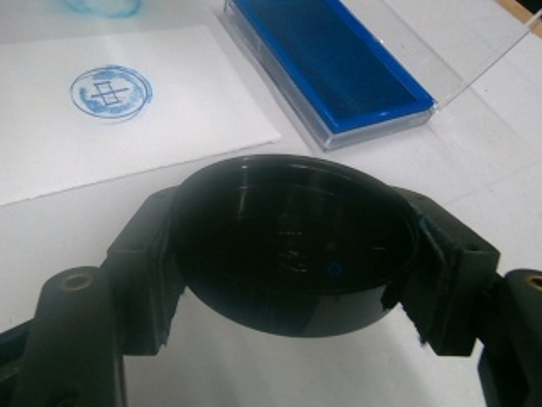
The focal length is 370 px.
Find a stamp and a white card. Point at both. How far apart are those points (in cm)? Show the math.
Stamp: pixel (112, 92), depth ~ 19.8 cm
White card: pixel (80, 112), depth ~ 18.6 cm
Offset across the image ~ 1.8 cm
Depth offset = 19.8 - 18.6 = 1.2 cm
Distance = sqrt(offset across the image**2 + depth offset**2) = sqrt(1.8**2 + 1.2**2) = 2.2 cm
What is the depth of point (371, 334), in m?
0.155
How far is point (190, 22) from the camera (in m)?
0.247
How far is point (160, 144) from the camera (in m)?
0.186
